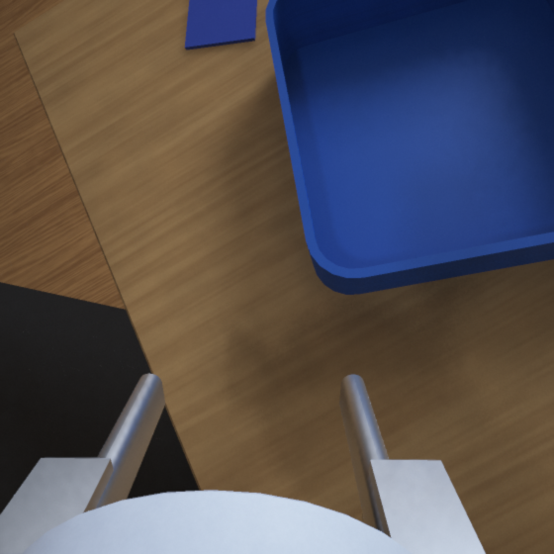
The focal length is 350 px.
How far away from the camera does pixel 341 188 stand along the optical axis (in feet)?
0.646

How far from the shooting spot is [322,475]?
0.557 ft

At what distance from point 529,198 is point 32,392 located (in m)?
0.604

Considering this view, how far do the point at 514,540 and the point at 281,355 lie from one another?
128 millimetres

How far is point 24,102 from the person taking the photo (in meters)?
1.108

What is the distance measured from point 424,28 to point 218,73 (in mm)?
130

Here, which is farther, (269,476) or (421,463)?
(269,476)

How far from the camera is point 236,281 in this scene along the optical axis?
199 mm

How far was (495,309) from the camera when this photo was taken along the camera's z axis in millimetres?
172

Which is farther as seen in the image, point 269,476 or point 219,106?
point 219,106

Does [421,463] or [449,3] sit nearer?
[421,463]

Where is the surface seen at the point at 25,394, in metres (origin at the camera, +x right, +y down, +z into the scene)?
(-0.346, 0.161, 0.483)

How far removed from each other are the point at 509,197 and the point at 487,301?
55 millimetres

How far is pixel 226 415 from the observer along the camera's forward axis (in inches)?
7.24

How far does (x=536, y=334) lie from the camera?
167 millimetres

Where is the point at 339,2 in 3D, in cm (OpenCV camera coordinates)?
(3.5, -15.5, 19.8)

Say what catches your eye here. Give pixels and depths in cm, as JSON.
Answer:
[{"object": "tray", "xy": [417, 135], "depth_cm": 19.6}, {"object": "tile", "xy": [220, 23], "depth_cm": 23.9}]

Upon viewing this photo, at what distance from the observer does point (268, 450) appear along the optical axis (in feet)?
0.579
